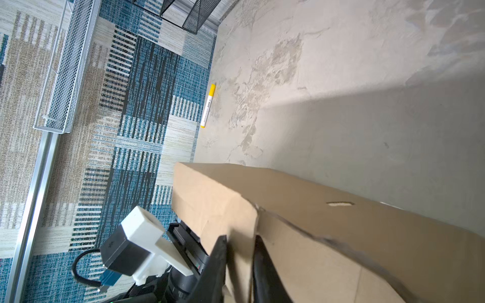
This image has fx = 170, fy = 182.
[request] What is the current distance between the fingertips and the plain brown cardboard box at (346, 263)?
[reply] Around 5.1 cm.
